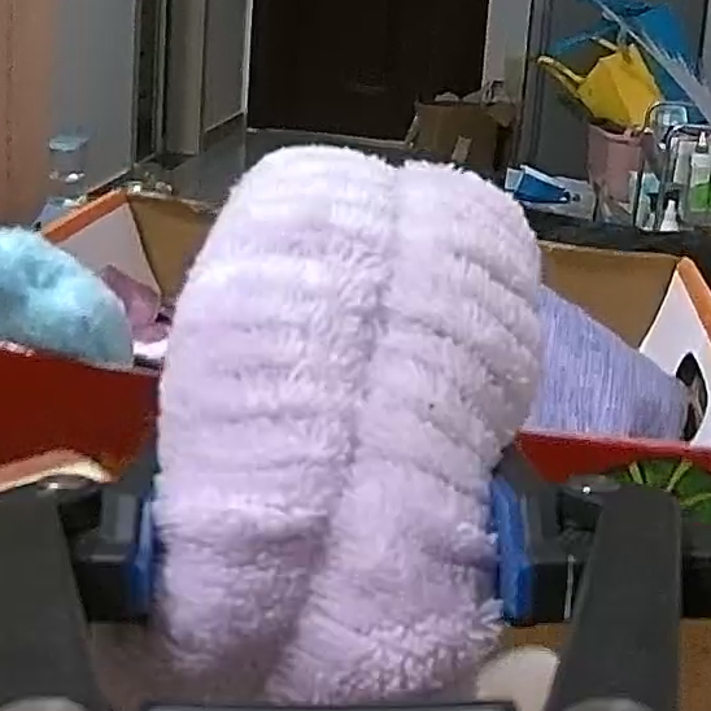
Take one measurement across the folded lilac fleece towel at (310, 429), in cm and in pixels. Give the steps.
Physical size ≈ 4.2 cm
Endpoints: (158, 405), (499, 460)
Size in the image = √((499 − 158)² + (460 − 405)²) = 345 px
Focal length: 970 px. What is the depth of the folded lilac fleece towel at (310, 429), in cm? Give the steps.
Depth = focal length × physical size / size in the image = 970 × 4.2 / 345 = 11.8 cm
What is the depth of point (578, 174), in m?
2.994
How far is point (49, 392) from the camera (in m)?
0.337
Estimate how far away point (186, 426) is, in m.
0.112
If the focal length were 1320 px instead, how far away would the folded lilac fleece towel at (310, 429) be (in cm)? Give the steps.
Depth = focal length × physical size / size in the image = 1320 × 4.2 / 345 = 16.1 cm
